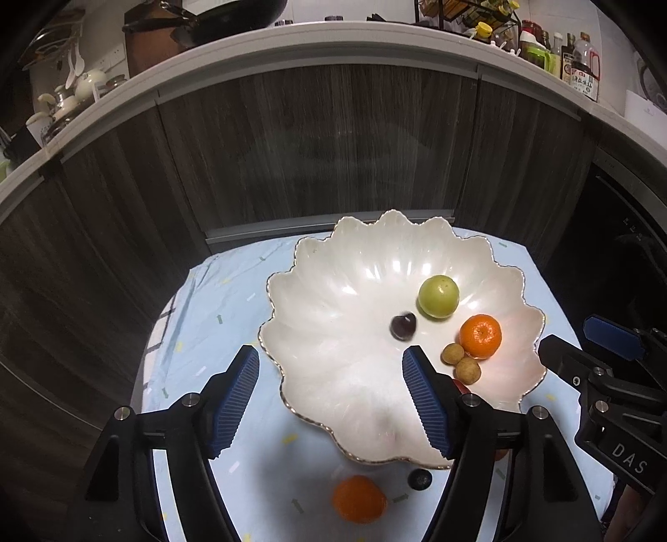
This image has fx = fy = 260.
A string stretched from pixel <261, 423> to pixel <387, 461> would measure 129 mm.
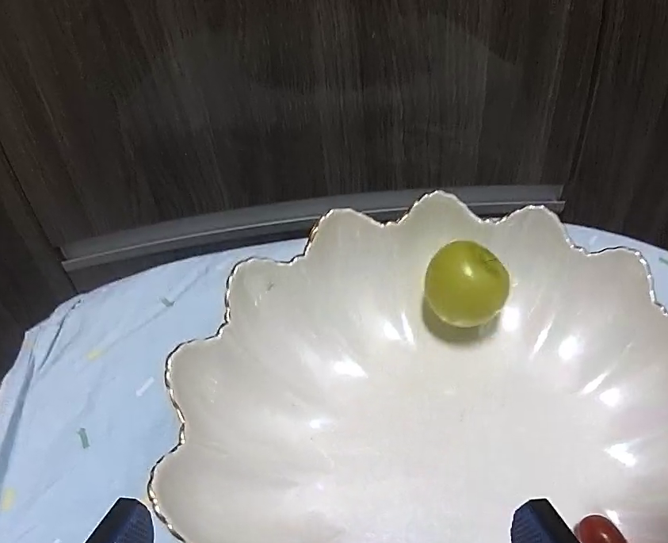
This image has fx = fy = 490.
A string stretched from pixel <560, 292> to pixel <12, 111> would measure 485 mm.
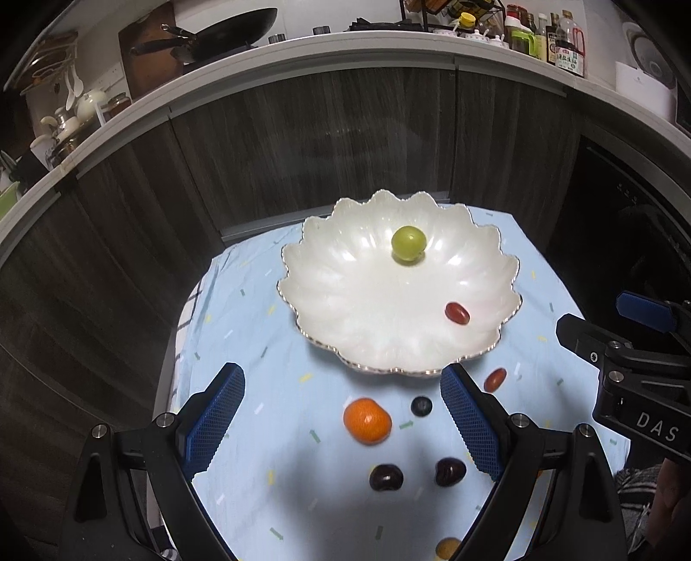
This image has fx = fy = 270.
A string stretched from pixel <296, 329> to pixel <463, 119> would measure 546 mm.
